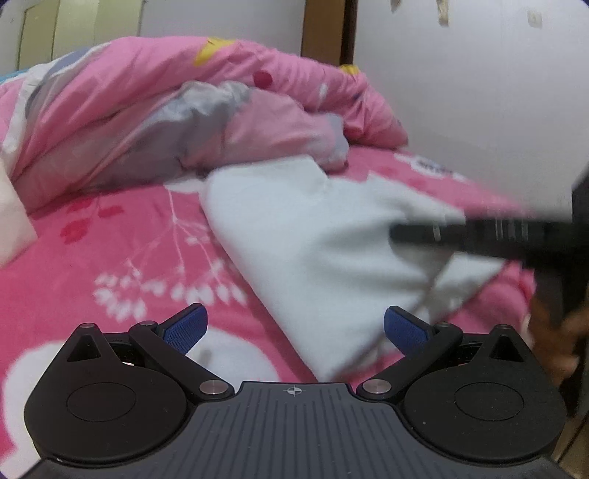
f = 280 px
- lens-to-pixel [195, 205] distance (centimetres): 33.5
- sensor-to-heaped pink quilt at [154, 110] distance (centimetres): 38.0
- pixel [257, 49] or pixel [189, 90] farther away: pixel [257, 49]
